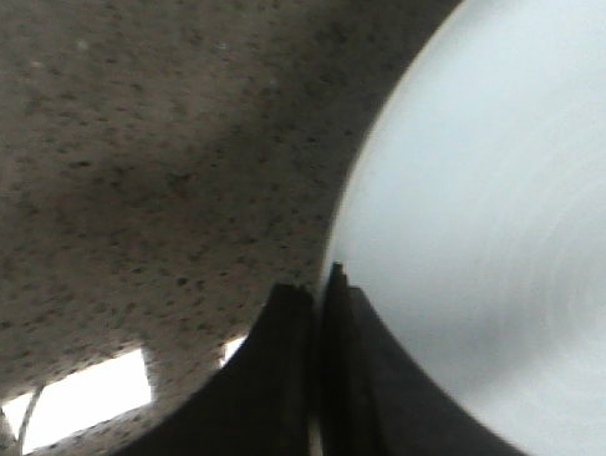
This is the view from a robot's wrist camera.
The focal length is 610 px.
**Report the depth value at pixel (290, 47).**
20.8 centimetres

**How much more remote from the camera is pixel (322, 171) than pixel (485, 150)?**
6.1 centimetres

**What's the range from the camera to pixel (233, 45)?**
20.5 centimetres

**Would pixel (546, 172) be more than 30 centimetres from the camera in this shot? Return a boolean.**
false

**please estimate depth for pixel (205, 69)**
20.4 centimetres

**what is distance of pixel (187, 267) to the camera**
20.6 centimetres

